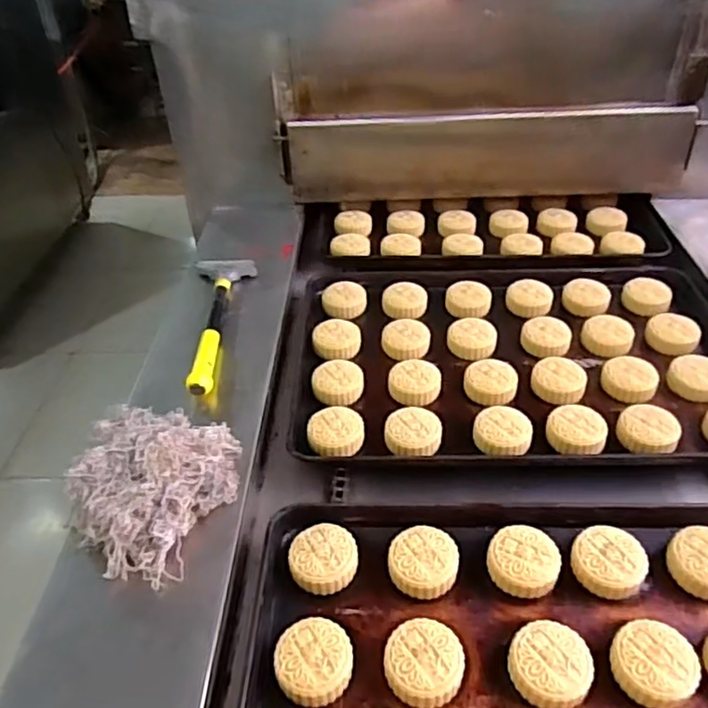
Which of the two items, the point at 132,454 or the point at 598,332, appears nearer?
the point at 132,454

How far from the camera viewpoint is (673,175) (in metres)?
1.112

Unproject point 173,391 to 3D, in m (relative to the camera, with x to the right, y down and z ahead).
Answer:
(-0.247, 0.052, 0.868)

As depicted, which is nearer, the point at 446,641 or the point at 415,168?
the point at 446,641

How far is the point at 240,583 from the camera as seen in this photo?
668mm

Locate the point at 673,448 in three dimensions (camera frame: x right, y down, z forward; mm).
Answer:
(371, 110, 737)

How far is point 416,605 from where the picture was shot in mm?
606

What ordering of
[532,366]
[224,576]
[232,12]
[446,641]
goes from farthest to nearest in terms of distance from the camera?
[232,12] > [532,366] > [224,576] > [446,641]

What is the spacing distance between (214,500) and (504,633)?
31.1 cm

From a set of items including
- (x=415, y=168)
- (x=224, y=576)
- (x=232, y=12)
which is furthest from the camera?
(x=415, y=168)

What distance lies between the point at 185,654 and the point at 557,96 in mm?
1001

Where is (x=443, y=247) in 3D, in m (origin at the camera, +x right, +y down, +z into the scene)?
(0.155, -0.184, 1.098)

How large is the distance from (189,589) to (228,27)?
0.851 metres

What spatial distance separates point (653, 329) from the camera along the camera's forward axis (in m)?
0.903

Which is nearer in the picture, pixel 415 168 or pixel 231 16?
pixel 231 16

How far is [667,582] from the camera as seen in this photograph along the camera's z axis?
61.4cm

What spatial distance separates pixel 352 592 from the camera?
0.624m

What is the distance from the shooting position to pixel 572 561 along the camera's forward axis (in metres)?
0.627

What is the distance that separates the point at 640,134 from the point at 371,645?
930mm

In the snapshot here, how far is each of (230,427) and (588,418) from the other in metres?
0.429

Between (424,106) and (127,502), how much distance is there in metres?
0.814

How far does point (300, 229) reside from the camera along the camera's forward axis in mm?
1154

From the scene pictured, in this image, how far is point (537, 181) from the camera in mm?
1115
